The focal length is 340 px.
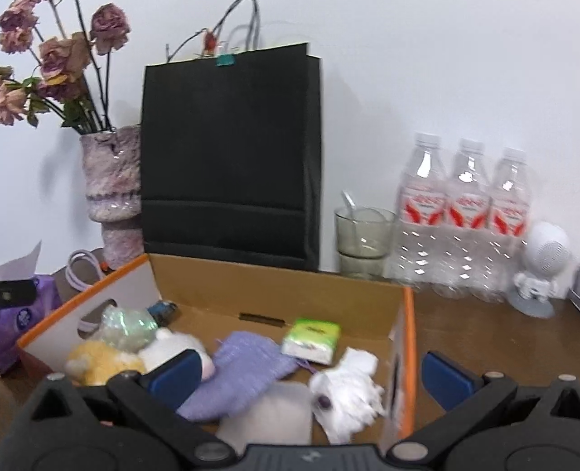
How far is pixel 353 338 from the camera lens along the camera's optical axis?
368mm

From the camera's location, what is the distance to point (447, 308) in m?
0.43

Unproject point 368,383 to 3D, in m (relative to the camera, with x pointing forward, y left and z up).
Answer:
(0.261, -0.066, -0.125)

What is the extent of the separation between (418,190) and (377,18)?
0.27 m

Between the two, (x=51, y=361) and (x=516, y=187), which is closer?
(x=51, y=361)

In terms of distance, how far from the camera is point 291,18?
0.45 meters

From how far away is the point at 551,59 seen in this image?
1.117 ft

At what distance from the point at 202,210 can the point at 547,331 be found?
1.690 ft

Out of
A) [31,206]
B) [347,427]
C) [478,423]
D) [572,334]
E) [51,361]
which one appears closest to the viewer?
[478,423]

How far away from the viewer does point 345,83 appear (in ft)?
1.50

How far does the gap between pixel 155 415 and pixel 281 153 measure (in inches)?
14.16

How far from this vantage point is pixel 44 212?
735 millimetres

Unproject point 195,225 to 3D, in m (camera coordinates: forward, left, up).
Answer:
(0.466, 0.134, 0.016)

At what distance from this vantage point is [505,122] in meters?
0.40

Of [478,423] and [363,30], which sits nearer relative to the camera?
[478,423]

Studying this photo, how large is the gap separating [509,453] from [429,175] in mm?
422

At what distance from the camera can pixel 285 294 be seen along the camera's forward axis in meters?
0.38

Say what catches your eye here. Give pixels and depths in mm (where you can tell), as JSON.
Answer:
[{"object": "glass cup", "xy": [364, 241]}, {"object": "yellow plush", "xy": [94, 361], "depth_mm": 236}, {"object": "shiny greenish pouch", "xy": [128, 323], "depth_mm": 306}, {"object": "white figurine", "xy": [540, 264], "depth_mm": 382}, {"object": "purple knit pouch", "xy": [244, 368], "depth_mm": 271}, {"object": "orange-edged cardboard box", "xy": [280, 284], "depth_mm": 381}]
